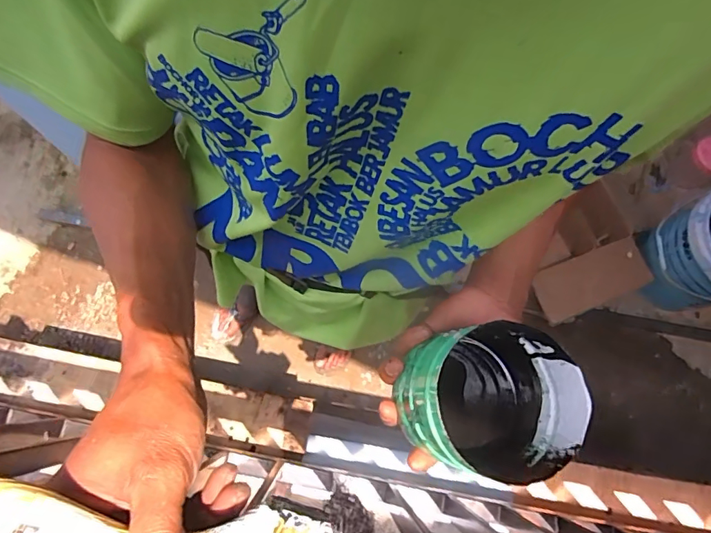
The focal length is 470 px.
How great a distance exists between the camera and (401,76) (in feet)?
0.77

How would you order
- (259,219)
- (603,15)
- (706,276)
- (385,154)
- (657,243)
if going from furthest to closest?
(657,243)
(706,276)
(259,219)
(385,154)
(603,15)

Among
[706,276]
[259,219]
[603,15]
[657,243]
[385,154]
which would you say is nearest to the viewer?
[603,15]

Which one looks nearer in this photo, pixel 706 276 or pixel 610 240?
pixel 706 276

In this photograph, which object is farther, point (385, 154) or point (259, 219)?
point (259, 219)

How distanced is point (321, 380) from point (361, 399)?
0.14m

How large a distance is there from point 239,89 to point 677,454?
1.70 metres

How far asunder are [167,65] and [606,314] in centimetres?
160.6

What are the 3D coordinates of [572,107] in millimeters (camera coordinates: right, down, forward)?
(112, -82, 242)

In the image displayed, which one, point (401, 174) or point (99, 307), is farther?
point (99, 307)

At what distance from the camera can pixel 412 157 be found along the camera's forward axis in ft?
0.93

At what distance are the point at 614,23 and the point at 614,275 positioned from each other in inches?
55.73

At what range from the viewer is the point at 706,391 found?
148.5 centimetres

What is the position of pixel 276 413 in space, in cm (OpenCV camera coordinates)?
(-15.6, 28.8, 92.1)

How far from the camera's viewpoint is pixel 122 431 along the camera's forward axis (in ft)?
0.74

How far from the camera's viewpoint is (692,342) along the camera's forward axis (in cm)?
149.7

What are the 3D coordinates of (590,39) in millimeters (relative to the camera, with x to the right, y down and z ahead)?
(108, -104, 214)

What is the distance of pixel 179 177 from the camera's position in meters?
0.42

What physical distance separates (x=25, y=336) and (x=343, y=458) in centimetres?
111.6

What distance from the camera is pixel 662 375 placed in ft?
4.88

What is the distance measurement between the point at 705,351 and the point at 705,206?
539 millimetres

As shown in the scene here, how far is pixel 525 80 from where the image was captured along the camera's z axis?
0.23m

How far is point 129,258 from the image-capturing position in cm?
31.7
